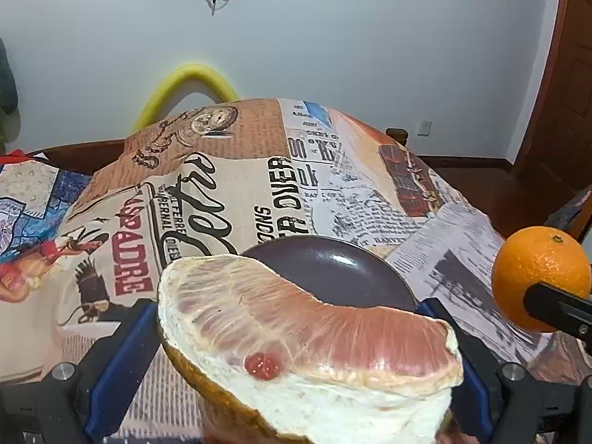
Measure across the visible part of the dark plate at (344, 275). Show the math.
True size ≈ 17.4 cm
Opposite edges: (247, 250), (411, 291)
Apparent size = √((411 - 247)² + (291 - 250)²) = 169 px
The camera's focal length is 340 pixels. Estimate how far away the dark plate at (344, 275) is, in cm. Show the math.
Distance from the camera = focal length · true size / apparent size = 340 · 17.4 / 169 = 35.0 cm
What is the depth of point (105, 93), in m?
1.262
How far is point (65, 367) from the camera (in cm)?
6.6
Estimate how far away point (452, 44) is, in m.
1.497
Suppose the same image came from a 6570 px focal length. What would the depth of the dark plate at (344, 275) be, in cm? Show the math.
Distance from the camera = focal length · true size / apparent size = 6570 · 17.4 / 169 = 676.4 cm
